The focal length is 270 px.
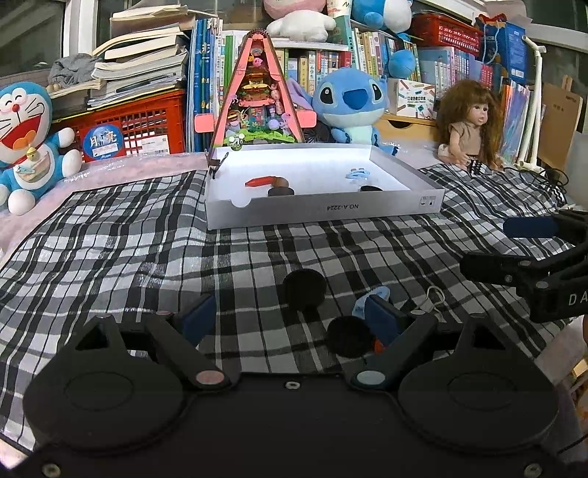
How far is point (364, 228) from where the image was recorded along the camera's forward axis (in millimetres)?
292

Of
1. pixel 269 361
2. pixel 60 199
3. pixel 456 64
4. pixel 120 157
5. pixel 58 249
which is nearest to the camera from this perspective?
pixel 269 361

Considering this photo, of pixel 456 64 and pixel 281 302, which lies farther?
pixel 456 64

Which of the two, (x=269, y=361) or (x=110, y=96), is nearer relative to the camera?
(x=269, y=361)

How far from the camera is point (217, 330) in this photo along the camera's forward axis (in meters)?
0.18

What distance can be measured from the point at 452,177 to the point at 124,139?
2.096ft

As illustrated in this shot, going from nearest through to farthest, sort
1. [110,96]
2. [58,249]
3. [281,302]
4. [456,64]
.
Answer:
[281,302] < [58,249] < [110,96] < [456,64]

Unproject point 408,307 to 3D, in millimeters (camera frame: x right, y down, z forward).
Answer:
(90, 59, 196)

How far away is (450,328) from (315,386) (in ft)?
0.18

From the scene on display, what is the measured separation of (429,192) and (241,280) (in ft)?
0.81

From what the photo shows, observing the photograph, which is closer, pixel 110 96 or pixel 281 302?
pixel 281 302

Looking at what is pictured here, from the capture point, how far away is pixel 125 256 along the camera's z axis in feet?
0.77

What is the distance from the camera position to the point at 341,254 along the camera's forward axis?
24.7 cm

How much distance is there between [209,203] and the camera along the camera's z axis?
0.26 m

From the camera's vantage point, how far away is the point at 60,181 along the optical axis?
39.8 cm

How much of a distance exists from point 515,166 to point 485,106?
0.24 meters

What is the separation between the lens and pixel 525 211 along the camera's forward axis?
0.36m

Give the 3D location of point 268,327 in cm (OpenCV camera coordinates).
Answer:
(-1.6, 6.6, 18.2)

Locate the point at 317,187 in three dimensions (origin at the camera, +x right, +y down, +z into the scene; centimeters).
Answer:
(3.5, -6.1, 37.5)

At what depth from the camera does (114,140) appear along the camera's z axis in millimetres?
464

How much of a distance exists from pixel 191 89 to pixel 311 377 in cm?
56.3

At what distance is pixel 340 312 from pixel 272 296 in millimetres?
53

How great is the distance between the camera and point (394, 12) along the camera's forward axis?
1.586 ft
